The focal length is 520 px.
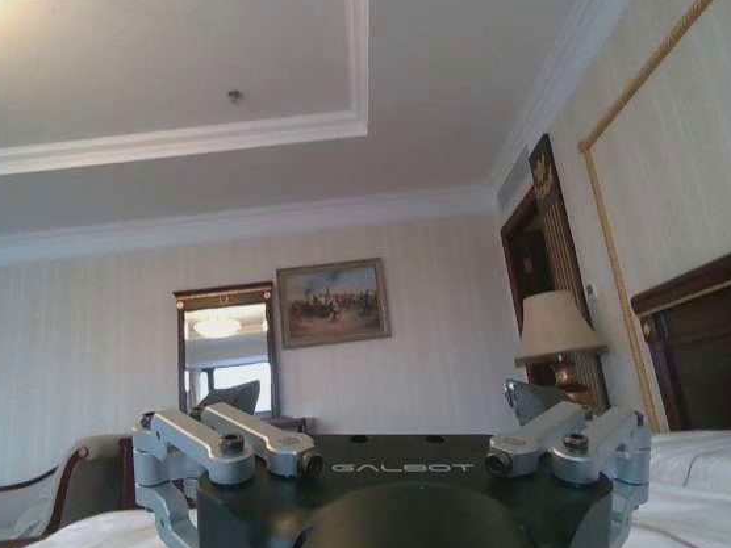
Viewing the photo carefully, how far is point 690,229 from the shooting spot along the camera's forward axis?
5.754 feet

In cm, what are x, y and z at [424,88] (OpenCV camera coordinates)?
(31.2, -99.3, 274.9)

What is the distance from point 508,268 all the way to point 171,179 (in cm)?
241.7

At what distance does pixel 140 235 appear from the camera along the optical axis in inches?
154.29

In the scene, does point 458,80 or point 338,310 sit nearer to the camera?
point 458,80

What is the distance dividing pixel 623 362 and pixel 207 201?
2.835 metres

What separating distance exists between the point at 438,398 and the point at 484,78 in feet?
6.947

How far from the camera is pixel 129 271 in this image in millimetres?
3847

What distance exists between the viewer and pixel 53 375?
3.642 m

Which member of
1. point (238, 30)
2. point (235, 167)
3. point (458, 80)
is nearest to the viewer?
point (238, 30)

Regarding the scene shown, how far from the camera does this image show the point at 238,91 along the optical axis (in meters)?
2.744

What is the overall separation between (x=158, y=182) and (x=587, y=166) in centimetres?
255.6

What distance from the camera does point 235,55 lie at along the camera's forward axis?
248.4 centimetres

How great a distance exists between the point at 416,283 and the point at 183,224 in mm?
1836

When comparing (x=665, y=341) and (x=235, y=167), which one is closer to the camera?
(x=665, y=341)

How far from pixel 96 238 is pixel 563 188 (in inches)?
131.22

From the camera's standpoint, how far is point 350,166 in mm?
3458

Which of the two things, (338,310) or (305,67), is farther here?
(338,310)

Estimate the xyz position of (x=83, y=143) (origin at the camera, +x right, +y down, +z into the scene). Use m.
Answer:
(-1.672, -0.773, 3.012)

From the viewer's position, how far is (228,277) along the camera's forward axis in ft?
12.605

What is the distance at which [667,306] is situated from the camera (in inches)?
72.19

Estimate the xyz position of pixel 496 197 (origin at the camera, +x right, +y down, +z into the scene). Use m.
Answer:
(1.009, -0.591, 3.988)

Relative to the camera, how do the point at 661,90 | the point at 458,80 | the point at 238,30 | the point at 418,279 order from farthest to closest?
the point at 418,279, the point at 458,80, the point at 238,30, the point at 661,90
